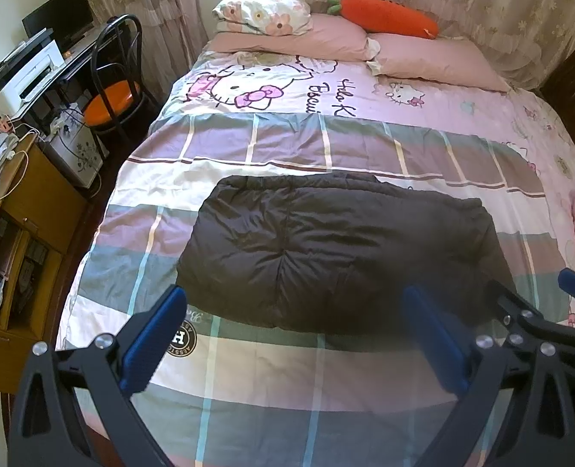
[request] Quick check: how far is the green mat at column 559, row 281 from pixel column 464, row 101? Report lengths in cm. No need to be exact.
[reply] I can't spot any green mat.
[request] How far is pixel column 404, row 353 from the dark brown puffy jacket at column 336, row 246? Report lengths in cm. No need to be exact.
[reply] ~27cm.
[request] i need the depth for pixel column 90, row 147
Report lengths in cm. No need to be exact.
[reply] ~119cm.
